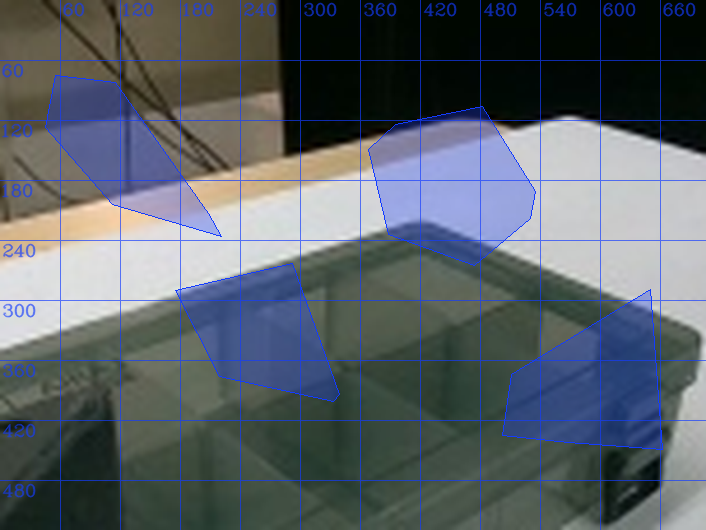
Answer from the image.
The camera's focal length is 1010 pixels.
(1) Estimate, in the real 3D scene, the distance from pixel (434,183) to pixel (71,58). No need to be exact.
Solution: Approximately 140 cm
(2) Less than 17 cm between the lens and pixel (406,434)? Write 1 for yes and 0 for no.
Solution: 0
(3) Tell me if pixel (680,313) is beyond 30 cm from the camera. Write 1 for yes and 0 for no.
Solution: 1
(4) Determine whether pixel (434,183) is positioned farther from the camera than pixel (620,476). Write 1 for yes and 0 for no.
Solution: 1
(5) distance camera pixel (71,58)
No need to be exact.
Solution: Approximately 185 cm
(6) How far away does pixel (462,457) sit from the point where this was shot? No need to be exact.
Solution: Approximately 25 cm
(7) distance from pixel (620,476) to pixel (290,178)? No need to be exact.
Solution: Approximately 40 cm
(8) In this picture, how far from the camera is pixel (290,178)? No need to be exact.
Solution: Approximately 66 cm
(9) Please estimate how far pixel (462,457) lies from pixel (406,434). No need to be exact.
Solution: Approximately 3 cm
